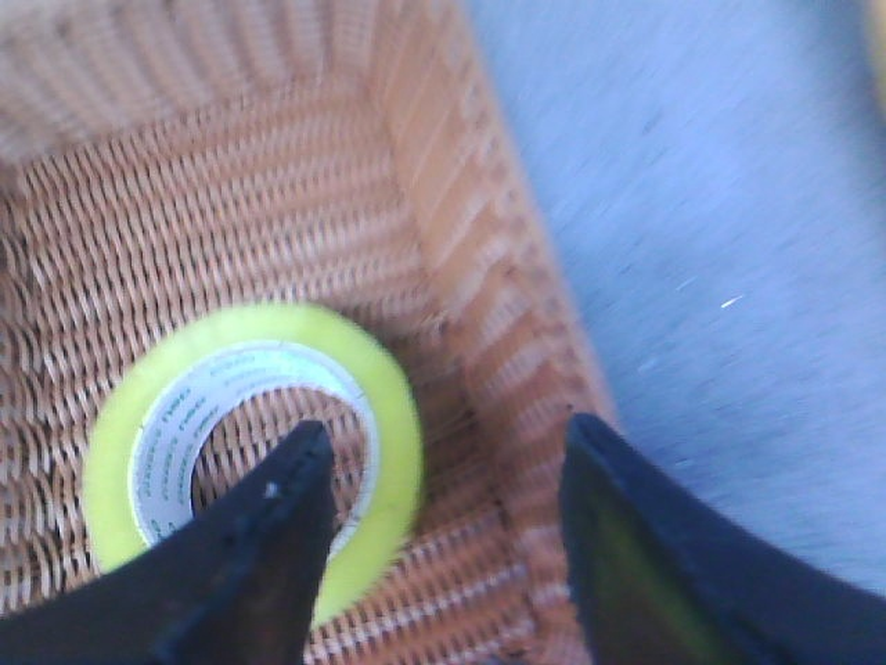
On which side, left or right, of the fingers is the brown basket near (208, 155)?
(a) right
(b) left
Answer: b
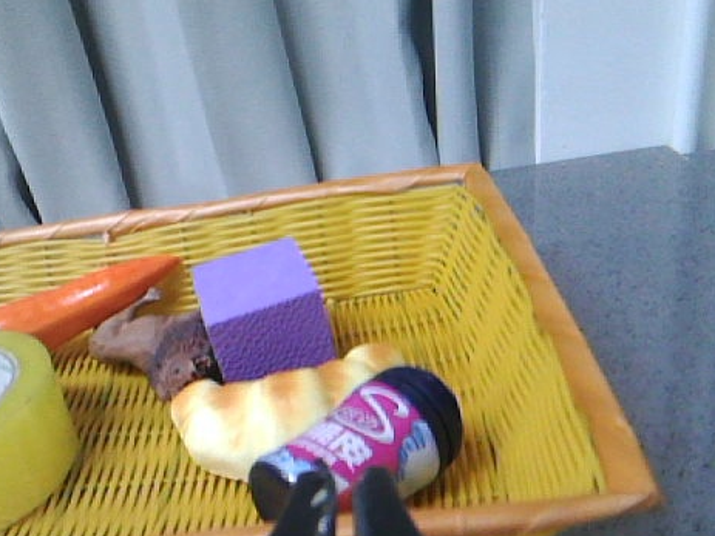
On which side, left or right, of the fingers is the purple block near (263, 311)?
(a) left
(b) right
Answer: a
